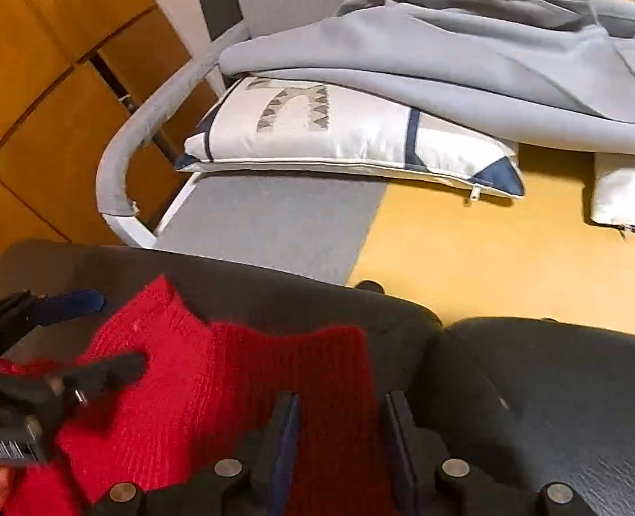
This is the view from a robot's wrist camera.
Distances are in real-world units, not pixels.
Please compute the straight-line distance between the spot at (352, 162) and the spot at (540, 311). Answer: 27.0 cm.
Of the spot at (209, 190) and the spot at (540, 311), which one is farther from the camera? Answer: The spot at (209, 190).
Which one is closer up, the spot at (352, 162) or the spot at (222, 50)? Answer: The spot at (352, 162).
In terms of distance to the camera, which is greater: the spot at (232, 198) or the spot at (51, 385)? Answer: The spot at (232, 198).
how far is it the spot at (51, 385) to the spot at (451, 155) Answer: 40.6 cm.
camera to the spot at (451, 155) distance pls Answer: 37.0 cm.
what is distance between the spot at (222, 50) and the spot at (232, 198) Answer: 37.5 cm.
